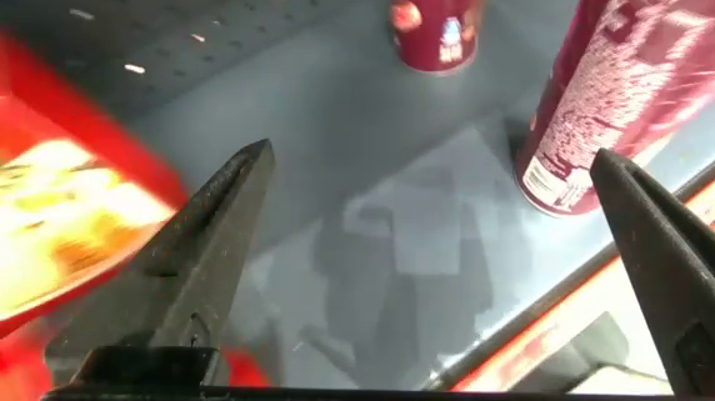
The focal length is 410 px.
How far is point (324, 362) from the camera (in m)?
0.24
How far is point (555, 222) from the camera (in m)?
0.27
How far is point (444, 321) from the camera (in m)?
0.25
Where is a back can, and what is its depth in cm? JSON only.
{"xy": [430, 14], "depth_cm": 28.3}
